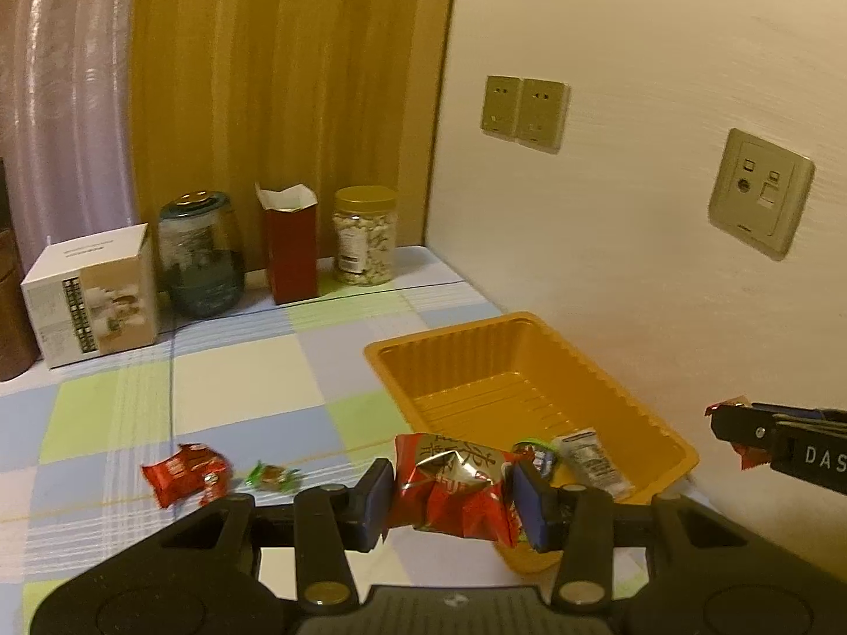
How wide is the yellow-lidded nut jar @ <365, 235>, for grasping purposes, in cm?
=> roughly 9 cm
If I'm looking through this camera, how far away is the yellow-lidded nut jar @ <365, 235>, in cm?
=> roughly 61 cm
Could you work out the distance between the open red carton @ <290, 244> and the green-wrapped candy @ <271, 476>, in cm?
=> roughly 33 cm
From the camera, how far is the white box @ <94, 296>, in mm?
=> roughly 404 mm
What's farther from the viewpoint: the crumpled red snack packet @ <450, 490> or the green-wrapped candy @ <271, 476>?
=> the green-wrapped candy
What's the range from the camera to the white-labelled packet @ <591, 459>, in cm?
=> roughly 38 cm
